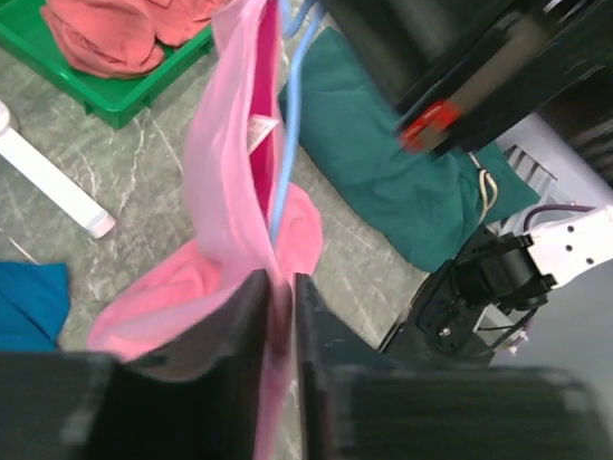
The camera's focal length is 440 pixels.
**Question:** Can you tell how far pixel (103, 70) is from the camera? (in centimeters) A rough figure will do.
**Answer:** Looks like 54 centimeters.

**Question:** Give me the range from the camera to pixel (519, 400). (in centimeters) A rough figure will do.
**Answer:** Estimated at 3 centimeters.

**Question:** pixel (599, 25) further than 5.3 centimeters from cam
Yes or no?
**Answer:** Yes.

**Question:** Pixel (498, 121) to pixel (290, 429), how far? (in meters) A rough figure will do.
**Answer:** Estimated: 0.44 meters.

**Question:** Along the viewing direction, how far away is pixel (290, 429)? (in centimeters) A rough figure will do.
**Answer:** Roughly 48 centimeters.

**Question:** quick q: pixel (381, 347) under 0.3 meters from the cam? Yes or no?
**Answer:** No.

